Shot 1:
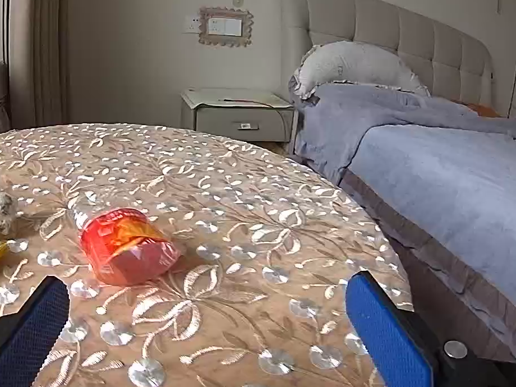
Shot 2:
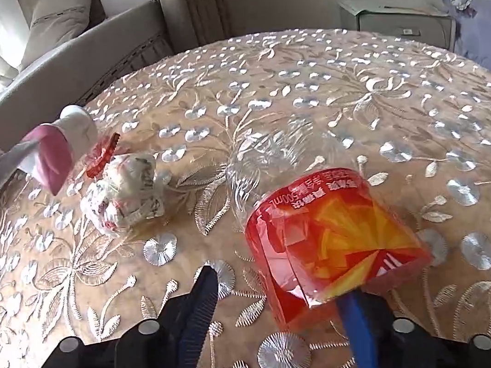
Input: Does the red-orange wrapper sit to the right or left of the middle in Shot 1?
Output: Left.
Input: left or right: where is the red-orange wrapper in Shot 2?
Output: Right.
